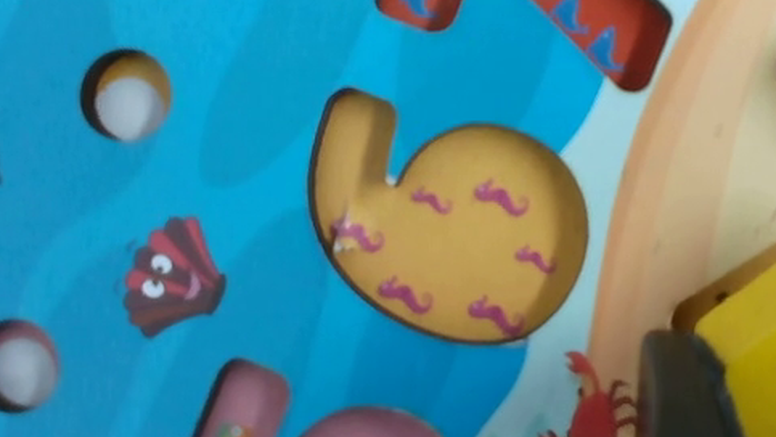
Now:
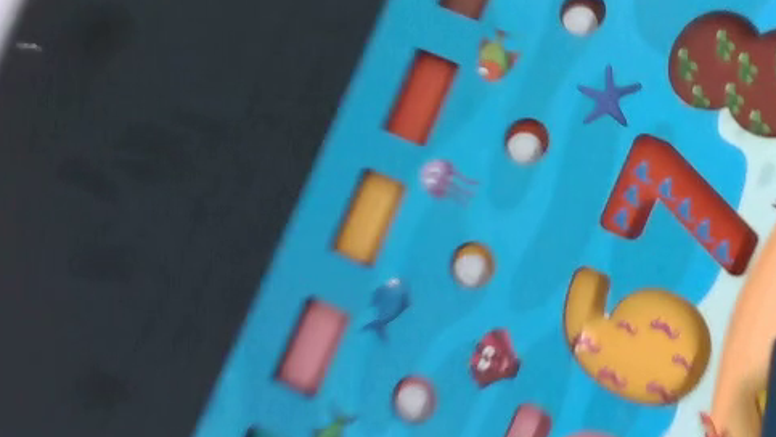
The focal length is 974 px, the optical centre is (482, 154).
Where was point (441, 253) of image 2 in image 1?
[63, 75]
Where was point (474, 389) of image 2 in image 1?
[137, 338]
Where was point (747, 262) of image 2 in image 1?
[652, 65]
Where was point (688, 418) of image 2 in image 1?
[548, 365]
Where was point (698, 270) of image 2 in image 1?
[561, 86]
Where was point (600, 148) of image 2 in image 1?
out of view
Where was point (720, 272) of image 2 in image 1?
[602, 86]
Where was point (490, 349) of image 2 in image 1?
[166, 259]
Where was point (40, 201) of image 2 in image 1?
out of view
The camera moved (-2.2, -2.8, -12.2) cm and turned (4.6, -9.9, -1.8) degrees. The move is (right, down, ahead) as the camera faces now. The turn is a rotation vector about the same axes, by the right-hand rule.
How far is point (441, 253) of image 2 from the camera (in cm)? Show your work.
Match in image 1: (63, 75)
Lens distortion: small
Without the rotation = (63, 75) rotated by (-4.6, 9.9, 1.8) degrees = (253, 146)
Disparity in x = 253 - 441 = -188 px
Pixels from centre = 253 - 482 = -229 px
Depth = (focal length × move right - pixels from centre × move ahead) / disparity = (974 × (-2.2) - (-229) × (-12.2)) / (-188) = (-2142.8 - 2793.8) / (-188) = -4936.6 / (-188) = 26.3 cm
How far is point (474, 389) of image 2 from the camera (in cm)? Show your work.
Match in image 1: (137, 338)
Lens distortion: small
Without the rotation = (137, 338) rotated by (-4.6, 9.9, 1.8) degrees = (306, 402)
Disparity in x = 306 - 474 = -168 px
Pixels from centre = 306 - 482 = -176 px
Depth = (focal length × move right - pixels from centre × move ahead) / disparity = (974 × (-2.2) - (-176) × (-12.2)) / (-168) = (-2142.8 - 2147.2) / (-168) = -4290 / (-168) = 25.5 cm
